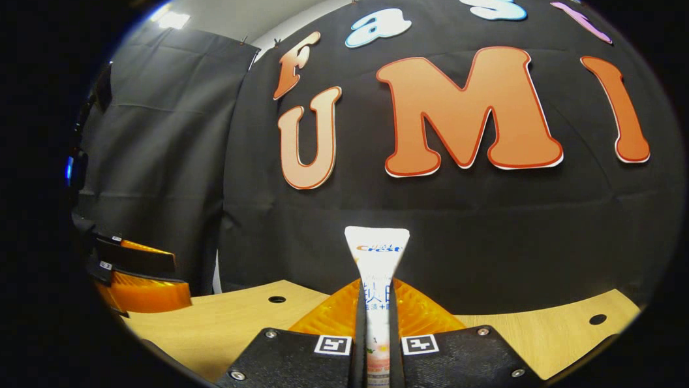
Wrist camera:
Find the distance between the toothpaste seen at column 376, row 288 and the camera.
12.3 centimeters
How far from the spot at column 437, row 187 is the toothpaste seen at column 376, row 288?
27.6 centimeters
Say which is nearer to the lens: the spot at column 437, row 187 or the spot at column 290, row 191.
the spot at column 437, row 187
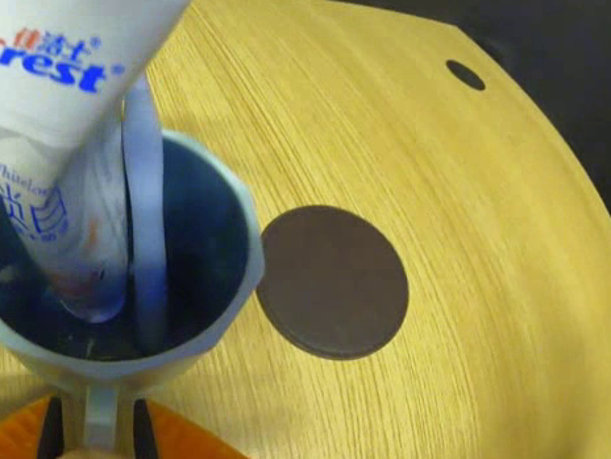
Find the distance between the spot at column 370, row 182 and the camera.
30.7 centimeters
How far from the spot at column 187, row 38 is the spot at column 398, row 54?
25.2 centimeters
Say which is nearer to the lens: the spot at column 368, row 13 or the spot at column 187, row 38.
the spot at column 187, row 38
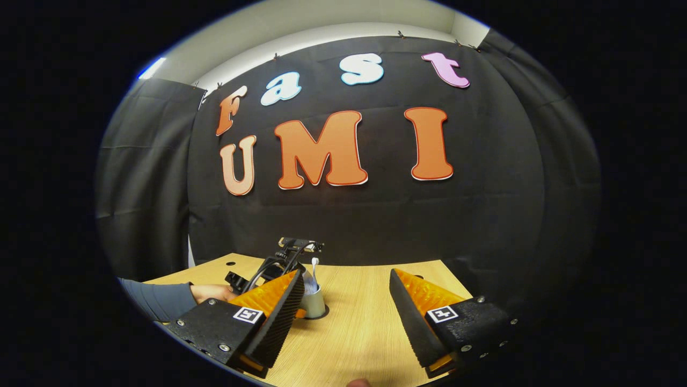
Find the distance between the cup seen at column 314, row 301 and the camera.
31.5 centimeters
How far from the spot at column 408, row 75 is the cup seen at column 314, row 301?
86.8 centimeters
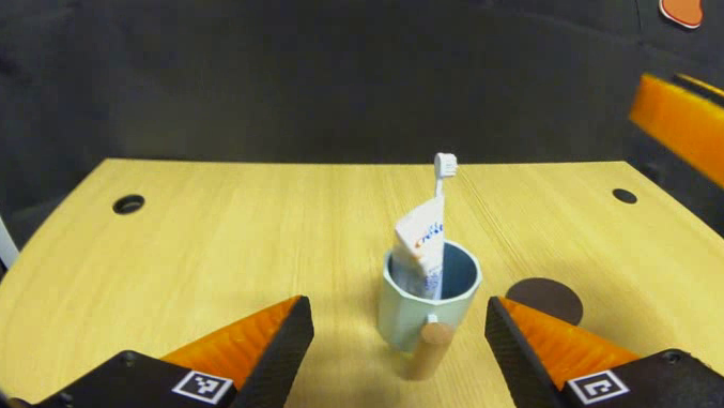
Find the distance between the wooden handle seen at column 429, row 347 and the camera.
21.4 centimeters
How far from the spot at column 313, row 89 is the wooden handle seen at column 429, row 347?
42.3 centimeters
